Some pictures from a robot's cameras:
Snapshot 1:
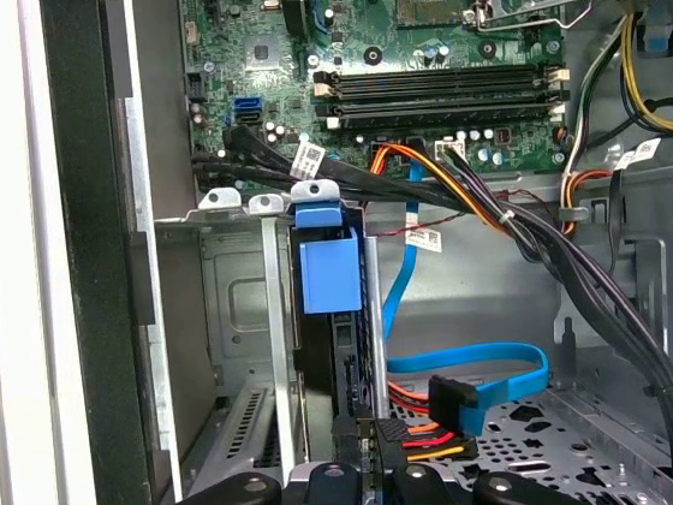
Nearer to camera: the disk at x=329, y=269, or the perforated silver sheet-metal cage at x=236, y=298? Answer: the disk
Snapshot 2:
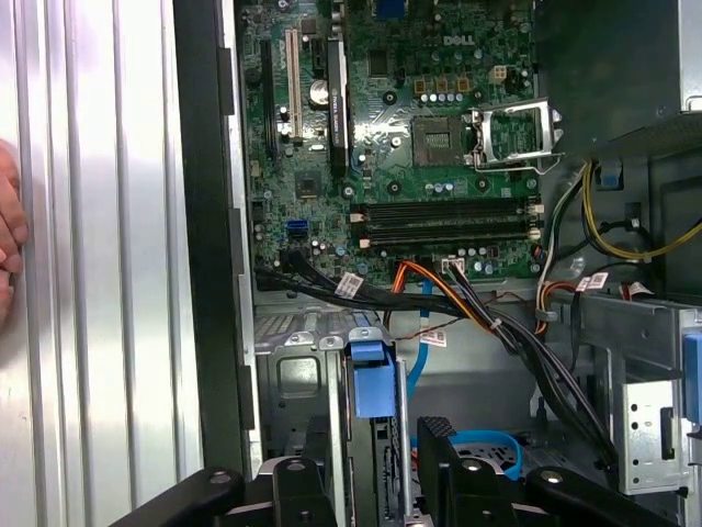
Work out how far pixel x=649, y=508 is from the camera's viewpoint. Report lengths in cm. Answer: approximately 26.2cm
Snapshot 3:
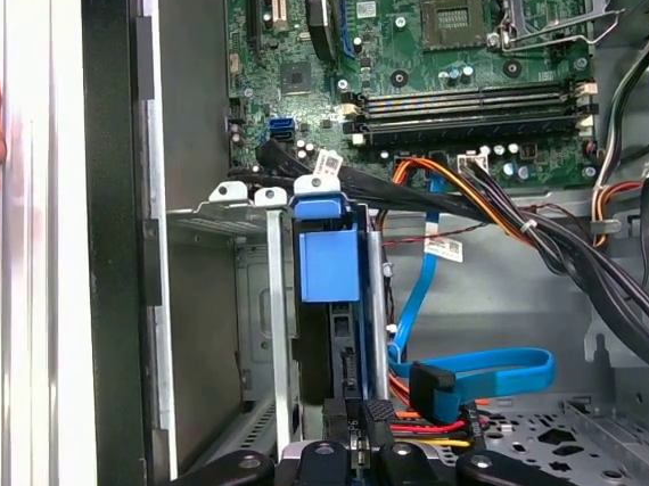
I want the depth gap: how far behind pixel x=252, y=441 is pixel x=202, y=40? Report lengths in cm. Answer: approximately 3.8cm
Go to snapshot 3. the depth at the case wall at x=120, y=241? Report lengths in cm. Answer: approximately 16.2cm
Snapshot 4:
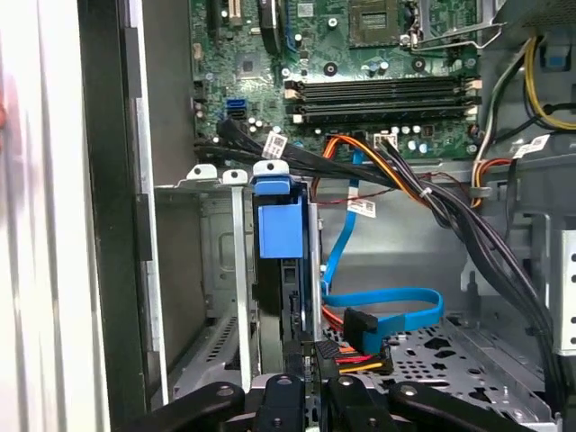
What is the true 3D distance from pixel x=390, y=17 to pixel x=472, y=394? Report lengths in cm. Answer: approximately 29.5cm
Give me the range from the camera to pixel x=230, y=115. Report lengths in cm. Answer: approximately 31.1cm
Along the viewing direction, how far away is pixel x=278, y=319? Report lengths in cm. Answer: approximately 18.6cm
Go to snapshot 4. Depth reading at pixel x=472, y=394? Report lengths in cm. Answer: approximately 21.7cm
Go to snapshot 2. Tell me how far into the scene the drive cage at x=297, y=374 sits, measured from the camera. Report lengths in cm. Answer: approximately 38.7cm
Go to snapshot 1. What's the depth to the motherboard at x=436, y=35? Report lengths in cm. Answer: approximately 31.1cm
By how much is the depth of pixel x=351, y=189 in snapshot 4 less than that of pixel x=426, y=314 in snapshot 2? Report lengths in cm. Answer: 6.0cm
